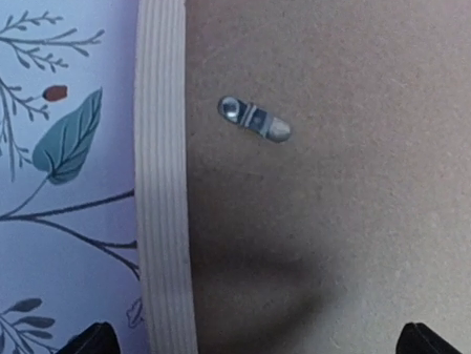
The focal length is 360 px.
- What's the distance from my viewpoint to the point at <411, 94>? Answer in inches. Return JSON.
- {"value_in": 6}
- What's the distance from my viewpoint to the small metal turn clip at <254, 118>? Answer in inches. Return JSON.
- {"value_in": 5}
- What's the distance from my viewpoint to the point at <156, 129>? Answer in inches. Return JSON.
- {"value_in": 4}
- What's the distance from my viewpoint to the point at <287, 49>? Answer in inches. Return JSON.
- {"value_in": 5}
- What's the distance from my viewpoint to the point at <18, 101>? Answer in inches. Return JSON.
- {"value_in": 4}
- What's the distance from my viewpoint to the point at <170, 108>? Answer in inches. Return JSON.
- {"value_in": 4}
